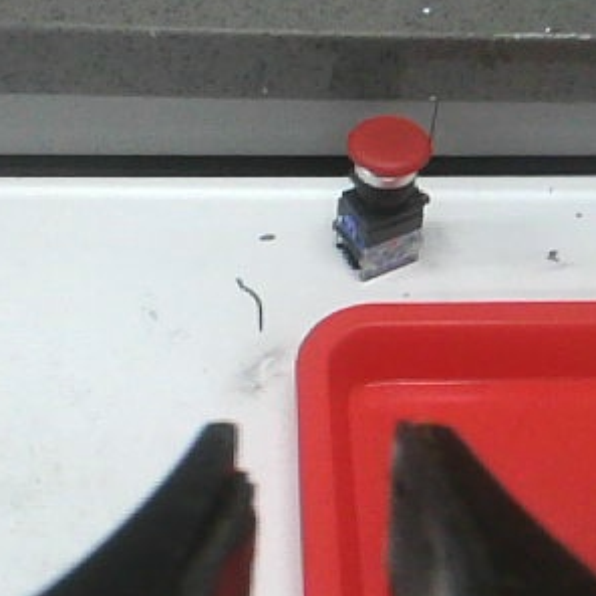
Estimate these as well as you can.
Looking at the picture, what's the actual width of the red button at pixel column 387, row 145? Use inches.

Around 1.5 in, I'd say.

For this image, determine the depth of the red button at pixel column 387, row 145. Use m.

It's 0.442 m away.

